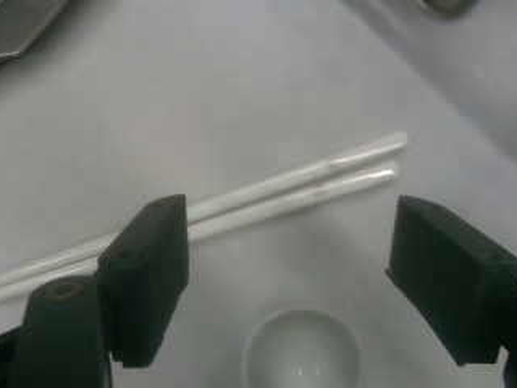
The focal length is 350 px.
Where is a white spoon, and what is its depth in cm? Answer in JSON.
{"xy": [302, 354], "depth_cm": 14.0}
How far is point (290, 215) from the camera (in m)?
0.14
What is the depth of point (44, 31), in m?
0.14
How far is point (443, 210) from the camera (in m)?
0.09
